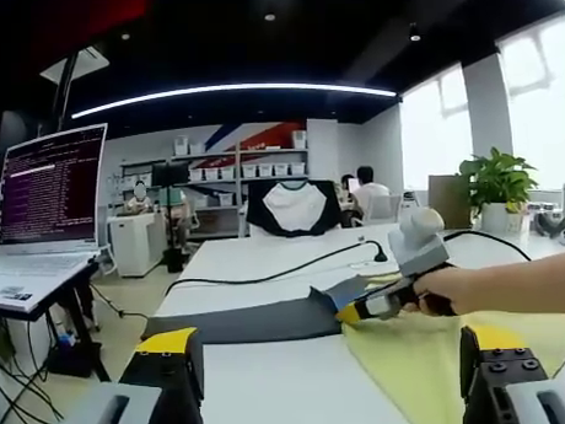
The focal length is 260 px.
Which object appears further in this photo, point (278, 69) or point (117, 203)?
point (117, 203)

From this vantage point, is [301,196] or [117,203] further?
[117,203]

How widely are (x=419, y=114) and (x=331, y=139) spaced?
2146mm

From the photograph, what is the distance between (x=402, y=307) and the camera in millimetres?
288

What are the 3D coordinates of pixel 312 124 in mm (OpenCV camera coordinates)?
(607, -1901, 5390)

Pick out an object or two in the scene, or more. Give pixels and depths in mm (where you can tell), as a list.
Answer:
- potted plant (498,186): 771 mm
- garment (436,355): 228 mm
- white table (289,417): 184 mm
- laptop (37,202)
- black cable (263,279)

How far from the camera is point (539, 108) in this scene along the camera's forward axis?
1.428 m

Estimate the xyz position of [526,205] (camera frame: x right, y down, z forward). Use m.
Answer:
(1.043, -0.034, 0.747)

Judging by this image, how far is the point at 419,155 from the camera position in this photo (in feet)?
12.320

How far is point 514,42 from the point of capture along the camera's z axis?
4.869 ft

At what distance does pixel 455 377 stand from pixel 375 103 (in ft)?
17.802

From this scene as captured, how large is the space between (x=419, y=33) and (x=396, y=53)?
1.890 feet

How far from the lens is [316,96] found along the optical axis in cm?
459.6

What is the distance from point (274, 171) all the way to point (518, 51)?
4731 millimetres

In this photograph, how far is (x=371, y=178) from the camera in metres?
3.153

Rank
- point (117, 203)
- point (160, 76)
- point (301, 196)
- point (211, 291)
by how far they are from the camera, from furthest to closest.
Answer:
point (117, 203), point (160, 76), point (301, 196), point (211, 291)

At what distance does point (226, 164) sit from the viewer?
5292 millimetres

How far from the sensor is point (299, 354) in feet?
0.952
